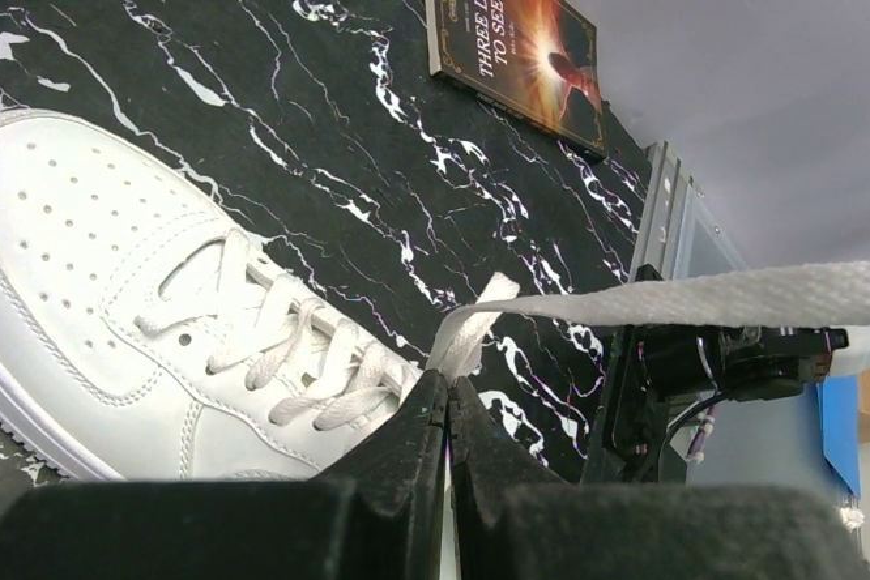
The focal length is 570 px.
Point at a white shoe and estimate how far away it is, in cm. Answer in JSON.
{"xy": [148, 352], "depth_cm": 17.8}
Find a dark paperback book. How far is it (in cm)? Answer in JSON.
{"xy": [512, 46], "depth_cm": 47.0}
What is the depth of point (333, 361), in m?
0.188
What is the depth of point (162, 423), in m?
0.182
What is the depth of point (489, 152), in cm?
42.9
